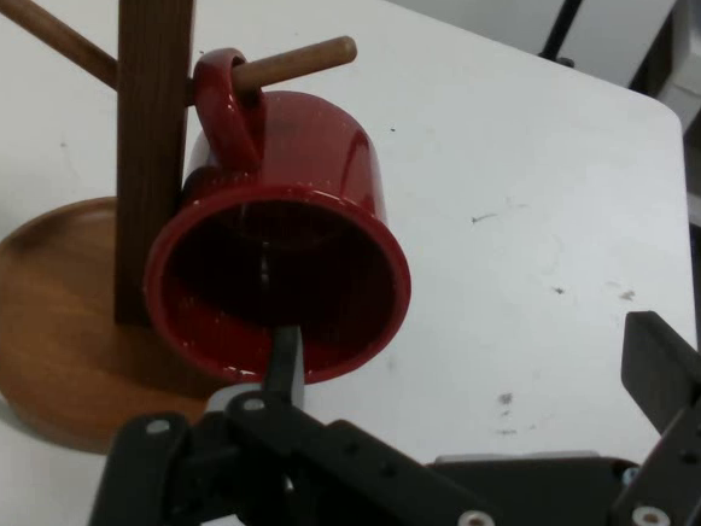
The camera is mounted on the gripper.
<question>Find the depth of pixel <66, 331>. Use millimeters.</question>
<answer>327</answer>
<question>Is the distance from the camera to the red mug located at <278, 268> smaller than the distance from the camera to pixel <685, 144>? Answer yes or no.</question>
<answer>yes</answer>
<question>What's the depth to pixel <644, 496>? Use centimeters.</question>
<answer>10.0</answer>
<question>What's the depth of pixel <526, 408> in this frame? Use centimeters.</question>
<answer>37.9</answer>
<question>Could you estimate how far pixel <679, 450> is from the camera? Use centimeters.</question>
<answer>11.1</answer>
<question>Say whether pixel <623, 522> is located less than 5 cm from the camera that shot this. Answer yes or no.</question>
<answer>no</answer>
